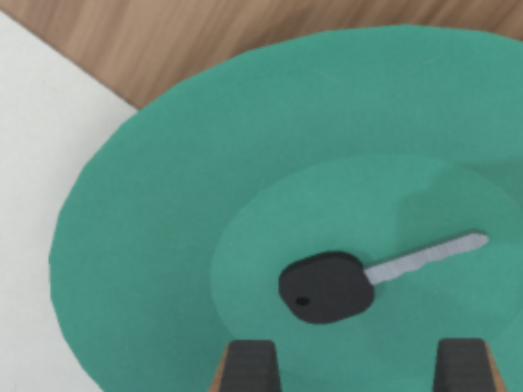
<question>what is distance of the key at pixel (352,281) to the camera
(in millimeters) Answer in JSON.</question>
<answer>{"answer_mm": 148}</answer>
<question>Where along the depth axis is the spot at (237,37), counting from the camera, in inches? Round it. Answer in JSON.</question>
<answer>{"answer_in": 5}</answer>
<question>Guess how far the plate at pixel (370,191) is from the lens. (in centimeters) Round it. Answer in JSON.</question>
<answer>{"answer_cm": 13}</answer>
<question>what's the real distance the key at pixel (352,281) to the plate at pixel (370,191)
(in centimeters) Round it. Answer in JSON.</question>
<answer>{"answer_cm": 3}</answer>
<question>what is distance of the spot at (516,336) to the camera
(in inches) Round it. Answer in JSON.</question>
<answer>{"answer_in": 6}</answer>
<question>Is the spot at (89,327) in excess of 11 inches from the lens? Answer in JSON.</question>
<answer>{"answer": false}</answer>
